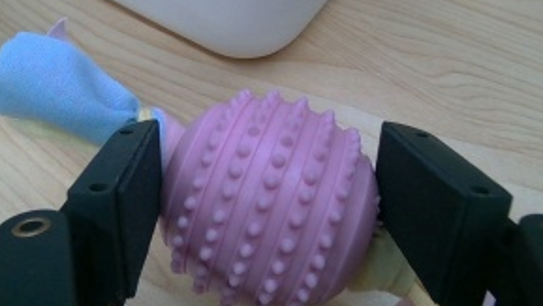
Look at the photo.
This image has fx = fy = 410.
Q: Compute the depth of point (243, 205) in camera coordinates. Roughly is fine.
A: roughly 9 cm
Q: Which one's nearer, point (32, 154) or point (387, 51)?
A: point (32, 154)
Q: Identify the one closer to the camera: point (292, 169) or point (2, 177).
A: point (292, 169)
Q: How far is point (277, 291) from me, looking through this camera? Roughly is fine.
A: roughly 9 cm
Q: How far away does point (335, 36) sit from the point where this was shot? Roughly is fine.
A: roughly 22 cm
